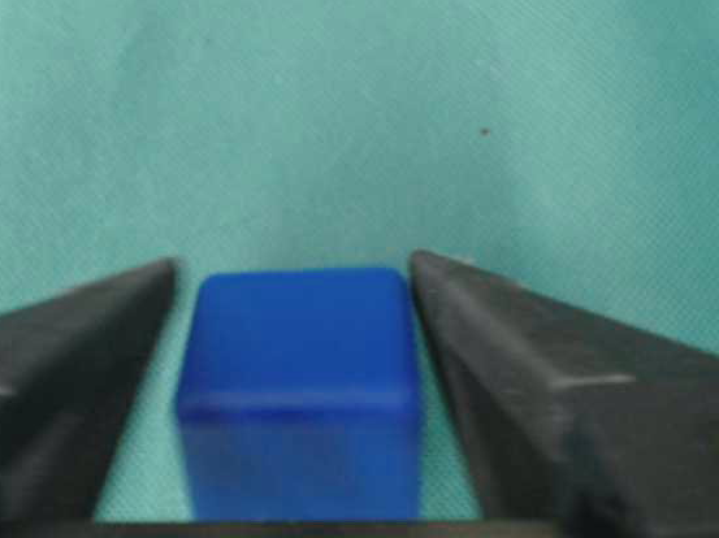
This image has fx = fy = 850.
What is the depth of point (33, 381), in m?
0.09
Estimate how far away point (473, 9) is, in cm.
19.9
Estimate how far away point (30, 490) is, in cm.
11.7
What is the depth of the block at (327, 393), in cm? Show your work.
True size ≈ 3.6 cm
Edges: (177, 396), (420, 392)
Size in pixels = √((420 − 177)² + (396 − 392)²) = 243 px
Depth = focal length × true size ÷ size in pixels = 850 × 3.6 ÷ 243 = 12.6 cm
